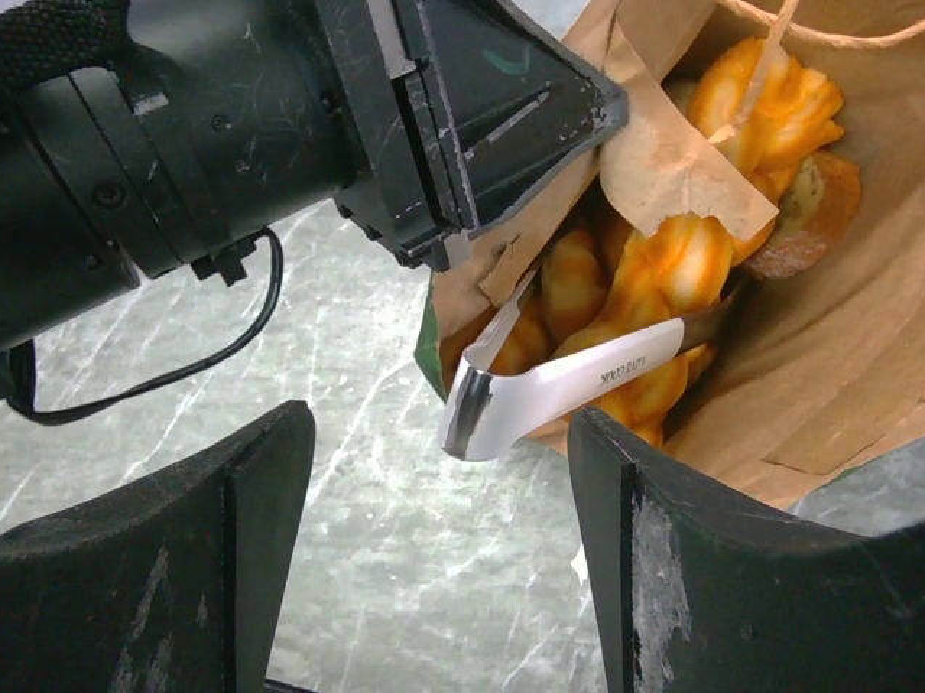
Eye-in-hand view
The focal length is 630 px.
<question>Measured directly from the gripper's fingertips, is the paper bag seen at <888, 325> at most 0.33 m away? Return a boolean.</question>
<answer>True</answer>
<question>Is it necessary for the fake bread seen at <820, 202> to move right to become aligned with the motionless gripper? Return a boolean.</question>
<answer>False</answer>
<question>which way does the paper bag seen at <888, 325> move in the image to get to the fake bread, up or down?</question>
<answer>Up</answer>
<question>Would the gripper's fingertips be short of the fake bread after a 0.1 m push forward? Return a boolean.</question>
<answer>True</answer>
